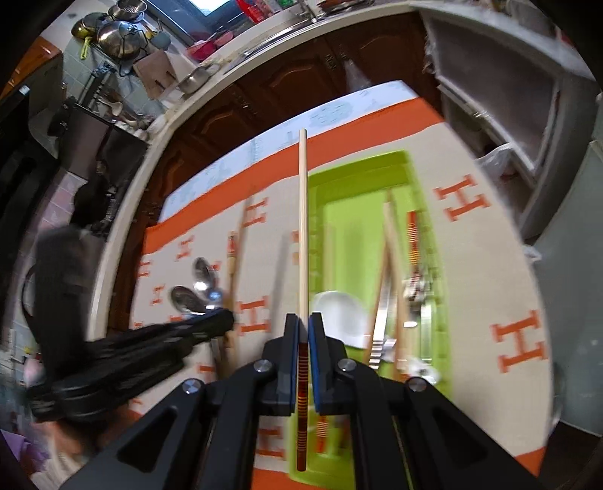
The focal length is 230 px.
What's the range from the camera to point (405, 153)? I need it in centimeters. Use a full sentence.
Point (405, 153) appears at a camera distance of 19.6 centimeters.

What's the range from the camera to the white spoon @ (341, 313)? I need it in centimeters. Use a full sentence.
The white spoon @ (341, 313) appears at a camera distance of 19.5 centimeters.

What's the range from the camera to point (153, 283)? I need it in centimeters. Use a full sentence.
Point (153, 283) appears at a camera distance of 42.5 centimeters.

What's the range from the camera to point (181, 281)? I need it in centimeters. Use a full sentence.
Point (181, 281) appears at a camera distance of 36.8 centimeters.

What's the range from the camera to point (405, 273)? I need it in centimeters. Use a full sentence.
Point (405, 273) appears at a camera distance of 19.6 centimeters.

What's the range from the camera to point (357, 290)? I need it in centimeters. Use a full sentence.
Point (357, 290) appears at a camera distance of 21.3 centimeters.

